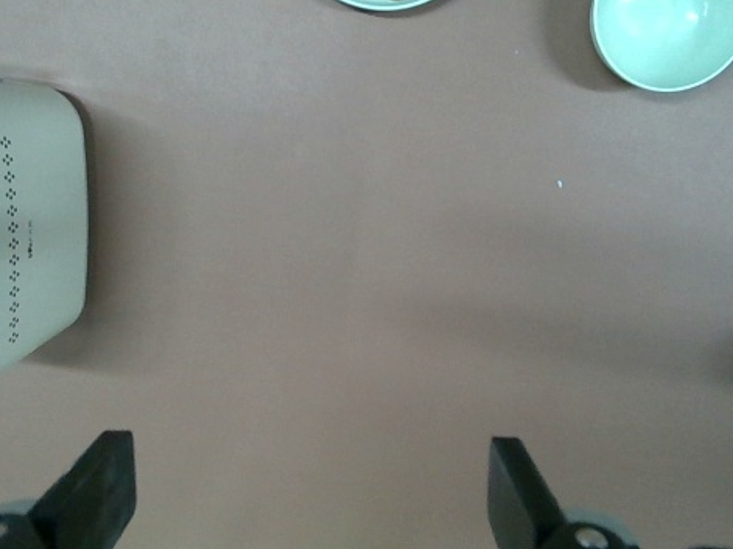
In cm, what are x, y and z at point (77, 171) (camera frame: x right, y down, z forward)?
(-27.3, -9.7, 55.4)

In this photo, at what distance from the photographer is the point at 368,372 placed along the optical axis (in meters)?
0.641

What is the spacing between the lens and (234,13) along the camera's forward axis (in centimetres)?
55.1

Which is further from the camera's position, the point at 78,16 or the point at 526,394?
the point at 526,394

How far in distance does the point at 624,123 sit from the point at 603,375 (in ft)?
0.844

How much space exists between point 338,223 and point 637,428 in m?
0.384

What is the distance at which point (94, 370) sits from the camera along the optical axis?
2.114 ft

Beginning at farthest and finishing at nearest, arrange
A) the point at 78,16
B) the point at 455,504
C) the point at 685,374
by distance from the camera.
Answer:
the point at 455,504
the point at 685,374
the point at 78,16

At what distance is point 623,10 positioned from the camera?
0.534m

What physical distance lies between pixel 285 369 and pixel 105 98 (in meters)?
0.328

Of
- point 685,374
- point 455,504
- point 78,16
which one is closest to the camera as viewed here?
point 78,16

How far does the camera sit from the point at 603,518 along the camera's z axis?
670 mm

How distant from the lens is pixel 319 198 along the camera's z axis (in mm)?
595

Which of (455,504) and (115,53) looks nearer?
(115,53)

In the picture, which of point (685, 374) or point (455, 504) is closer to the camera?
point (685, 374)

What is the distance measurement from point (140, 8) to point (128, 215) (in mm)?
201

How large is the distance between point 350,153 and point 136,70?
222 millimetres

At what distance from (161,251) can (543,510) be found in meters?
0.552

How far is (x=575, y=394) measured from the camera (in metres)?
0.643

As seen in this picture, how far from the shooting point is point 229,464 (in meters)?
0.670

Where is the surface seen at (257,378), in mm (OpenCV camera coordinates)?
(-116, 110, 644)

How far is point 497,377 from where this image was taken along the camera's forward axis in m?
0.640

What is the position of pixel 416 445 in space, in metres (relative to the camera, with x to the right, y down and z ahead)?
(0.053, 0.183, 0.661)
